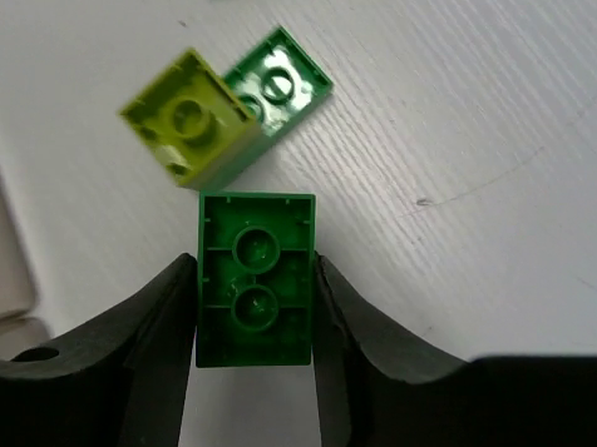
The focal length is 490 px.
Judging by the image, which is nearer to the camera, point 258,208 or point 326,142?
point 258,208

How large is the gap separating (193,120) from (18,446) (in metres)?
0.122

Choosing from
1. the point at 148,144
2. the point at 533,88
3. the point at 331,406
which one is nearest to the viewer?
the point at 331,406

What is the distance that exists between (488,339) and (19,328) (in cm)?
19.4

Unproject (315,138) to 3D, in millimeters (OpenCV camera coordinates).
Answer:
(7, -35, 199)

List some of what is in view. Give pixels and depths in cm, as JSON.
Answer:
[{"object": "dark green lego", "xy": [256, 278], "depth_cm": 12.7}]

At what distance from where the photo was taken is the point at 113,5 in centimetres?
20.4

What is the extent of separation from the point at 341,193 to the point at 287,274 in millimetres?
77

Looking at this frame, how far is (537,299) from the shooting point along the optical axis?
7.66 inches

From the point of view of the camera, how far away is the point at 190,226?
20.3cm

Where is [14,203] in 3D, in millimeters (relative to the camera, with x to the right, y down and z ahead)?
(-124, -9, 207)

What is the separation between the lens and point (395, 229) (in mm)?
198

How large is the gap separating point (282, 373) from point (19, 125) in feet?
0.510

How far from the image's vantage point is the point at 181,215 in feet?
0.665

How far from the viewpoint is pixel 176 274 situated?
0.126 meters

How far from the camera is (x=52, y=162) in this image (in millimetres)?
206

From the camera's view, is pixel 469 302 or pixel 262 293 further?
pixel 469 302

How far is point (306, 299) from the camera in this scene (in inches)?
5.10
